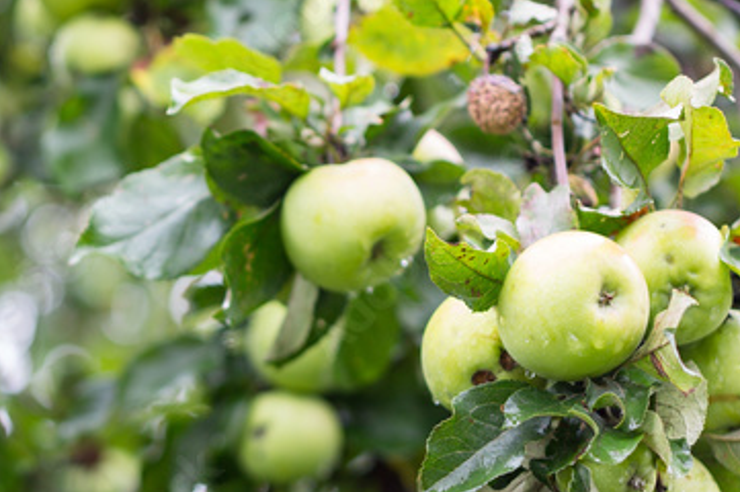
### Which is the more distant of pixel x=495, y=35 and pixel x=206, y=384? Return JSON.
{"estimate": "pixel x=206, y=384"}

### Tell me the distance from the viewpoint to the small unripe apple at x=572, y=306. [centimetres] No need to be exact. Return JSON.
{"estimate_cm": 66}

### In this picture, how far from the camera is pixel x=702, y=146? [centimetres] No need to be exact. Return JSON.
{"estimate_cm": 73}

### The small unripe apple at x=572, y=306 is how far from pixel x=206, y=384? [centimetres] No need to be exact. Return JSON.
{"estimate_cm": 45}

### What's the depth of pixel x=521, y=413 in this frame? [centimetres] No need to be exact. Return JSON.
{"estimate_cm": 69}

